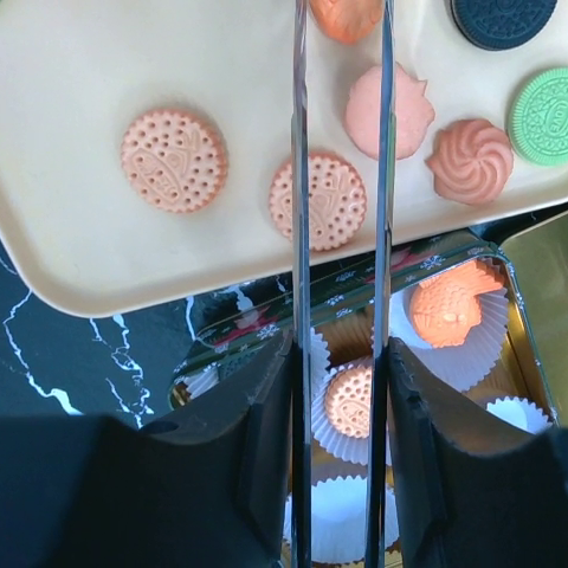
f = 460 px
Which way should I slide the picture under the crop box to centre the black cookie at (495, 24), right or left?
left

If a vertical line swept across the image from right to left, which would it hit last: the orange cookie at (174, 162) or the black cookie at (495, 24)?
the orange cookie

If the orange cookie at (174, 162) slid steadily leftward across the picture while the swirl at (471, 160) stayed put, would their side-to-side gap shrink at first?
no

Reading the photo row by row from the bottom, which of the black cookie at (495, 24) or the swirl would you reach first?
the swirl

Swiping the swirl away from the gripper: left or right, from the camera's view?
right

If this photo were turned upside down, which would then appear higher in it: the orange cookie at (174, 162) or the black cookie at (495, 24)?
the orange cookie

